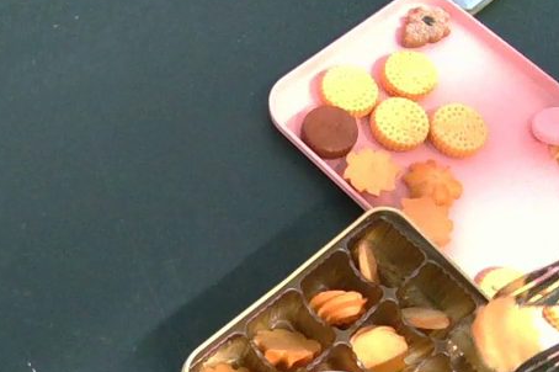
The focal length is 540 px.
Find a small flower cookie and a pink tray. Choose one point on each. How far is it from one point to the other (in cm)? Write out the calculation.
Small flower cookie: pixel (426, 27), depth ≈ 46.9 cm
Pink tray: pixel (520, 228), depth ≈ 40.8 cm
Offset in the image plane ≈ 18.7 cm
Depth offset = 46.9 − 40.8 = 6.1 cm
Total distance = √(offset in the image plane² + depth offset²) = √(18.7² + 6.1²) = 19.7 cm
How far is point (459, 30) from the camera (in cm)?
48.1
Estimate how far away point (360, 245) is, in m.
0.35
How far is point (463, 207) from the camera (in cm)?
41.2
